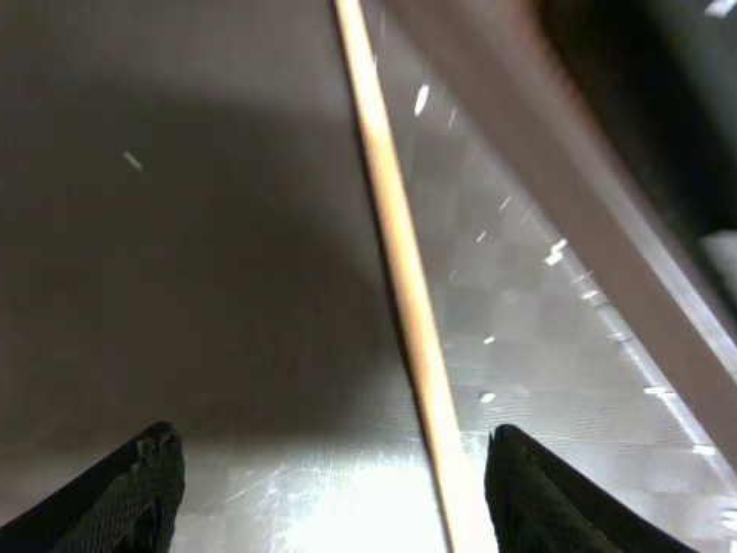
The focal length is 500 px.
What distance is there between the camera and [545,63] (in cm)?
13.0

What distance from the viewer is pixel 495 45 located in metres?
0.127

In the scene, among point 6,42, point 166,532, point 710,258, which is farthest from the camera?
point 710,258

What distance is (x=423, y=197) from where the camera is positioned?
126 mm

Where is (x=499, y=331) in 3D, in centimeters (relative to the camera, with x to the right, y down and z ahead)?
(3.3, 1.4, 13.0)

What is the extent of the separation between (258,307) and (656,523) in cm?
11.9

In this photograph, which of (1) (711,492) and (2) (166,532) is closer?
(2) (166,532)

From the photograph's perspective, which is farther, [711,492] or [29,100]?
[711,492]

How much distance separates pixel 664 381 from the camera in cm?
13.6

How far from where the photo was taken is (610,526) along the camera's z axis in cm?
6.1

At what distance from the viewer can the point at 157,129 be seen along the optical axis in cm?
11.6

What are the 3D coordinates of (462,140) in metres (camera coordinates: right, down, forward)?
(0.023, -0.034, 0.128)

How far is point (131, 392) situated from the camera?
11.6 centimetres

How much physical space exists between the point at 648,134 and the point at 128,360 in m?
0.144

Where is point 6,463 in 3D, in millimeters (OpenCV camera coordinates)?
(-86, 45, 111)

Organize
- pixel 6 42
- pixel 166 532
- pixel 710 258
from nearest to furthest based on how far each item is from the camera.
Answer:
pixel 166 532 → pixel 6 42 → pixel 710 258

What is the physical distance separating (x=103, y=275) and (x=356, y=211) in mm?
63

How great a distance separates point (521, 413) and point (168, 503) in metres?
0.087

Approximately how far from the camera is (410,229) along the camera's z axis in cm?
12.6

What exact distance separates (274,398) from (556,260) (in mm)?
80

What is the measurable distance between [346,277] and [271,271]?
0.019 m

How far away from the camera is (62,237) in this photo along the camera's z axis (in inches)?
4.43

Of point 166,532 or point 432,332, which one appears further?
point 432,332
